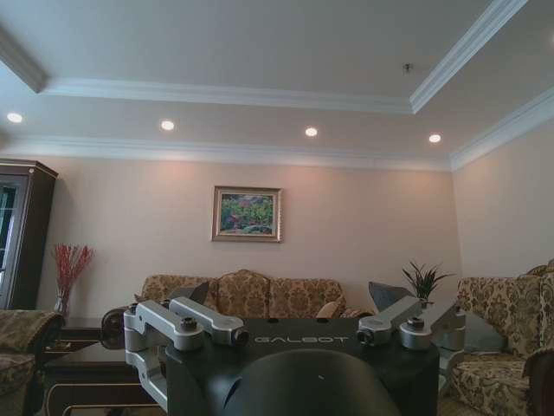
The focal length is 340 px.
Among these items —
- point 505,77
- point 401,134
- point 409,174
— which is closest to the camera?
point 505,77

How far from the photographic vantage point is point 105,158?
399.4cm

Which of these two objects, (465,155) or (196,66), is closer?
(196,66)

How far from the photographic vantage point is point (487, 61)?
100.07 inches

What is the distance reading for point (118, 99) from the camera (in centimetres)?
311.7

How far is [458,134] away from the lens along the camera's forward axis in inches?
148.49

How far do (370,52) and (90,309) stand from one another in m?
3.703

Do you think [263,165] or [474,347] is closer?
[474,347]

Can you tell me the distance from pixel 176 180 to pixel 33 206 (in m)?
1.473

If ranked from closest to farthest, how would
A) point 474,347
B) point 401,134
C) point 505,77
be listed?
point 474,347
point 505,77
point 401,134

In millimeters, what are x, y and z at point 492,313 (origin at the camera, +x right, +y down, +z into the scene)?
(1573, 739, 2409)

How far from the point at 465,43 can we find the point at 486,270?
2.268m

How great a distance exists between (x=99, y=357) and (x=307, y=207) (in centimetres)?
281.9

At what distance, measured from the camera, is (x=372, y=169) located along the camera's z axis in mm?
4269

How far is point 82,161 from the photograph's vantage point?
3961 mm

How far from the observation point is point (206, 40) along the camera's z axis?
253.5 cm

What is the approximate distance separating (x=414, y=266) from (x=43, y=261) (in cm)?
413.6

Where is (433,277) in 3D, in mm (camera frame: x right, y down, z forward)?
(1745, 734, 3671)

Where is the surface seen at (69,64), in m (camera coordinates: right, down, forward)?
(-1.714, -1.229, 2.827)

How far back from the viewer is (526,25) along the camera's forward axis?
7.198 feet

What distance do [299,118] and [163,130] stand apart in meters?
1.529

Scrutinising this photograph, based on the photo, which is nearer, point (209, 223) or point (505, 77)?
point (505, 77)

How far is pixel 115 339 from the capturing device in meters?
2.255
